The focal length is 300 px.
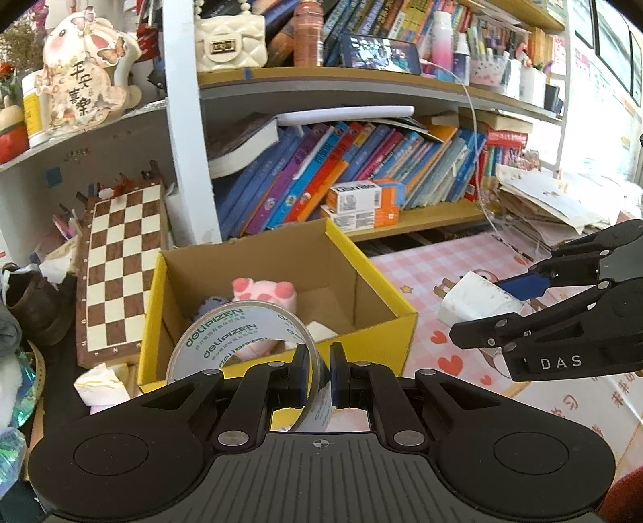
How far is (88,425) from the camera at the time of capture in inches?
2.01

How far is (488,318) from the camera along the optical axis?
0.506 feet

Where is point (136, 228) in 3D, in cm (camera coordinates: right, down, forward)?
(-27.2, -7.2, 37.5)

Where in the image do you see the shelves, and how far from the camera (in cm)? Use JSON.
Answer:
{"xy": [361, 78], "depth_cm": 38.6}

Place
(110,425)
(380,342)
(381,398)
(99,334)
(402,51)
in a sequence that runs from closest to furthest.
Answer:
1. (110,425)
2. (381,398)
3. (380,342)
4. (99,334)
5. (402,51)

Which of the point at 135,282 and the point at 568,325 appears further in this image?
the point at 135,282

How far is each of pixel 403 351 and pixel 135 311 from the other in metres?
0.319

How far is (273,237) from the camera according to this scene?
15.39 inches

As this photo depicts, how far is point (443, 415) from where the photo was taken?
0.067 metres

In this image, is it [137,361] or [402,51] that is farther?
[402,51]

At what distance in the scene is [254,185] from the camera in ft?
1.603

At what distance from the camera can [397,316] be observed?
272mm

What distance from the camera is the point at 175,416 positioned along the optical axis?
0.063 meters

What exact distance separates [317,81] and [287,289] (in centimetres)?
37.9

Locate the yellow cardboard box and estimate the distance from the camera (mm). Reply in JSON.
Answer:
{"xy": [375, 344], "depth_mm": 249}

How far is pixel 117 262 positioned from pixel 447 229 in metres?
0.750

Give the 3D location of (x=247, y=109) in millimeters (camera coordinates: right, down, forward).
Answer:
(-164, -366, 566)

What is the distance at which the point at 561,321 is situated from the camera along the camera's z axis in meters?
0.107

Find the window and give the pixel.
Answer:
(611,48)

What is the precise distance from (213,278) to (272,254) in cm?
8.7
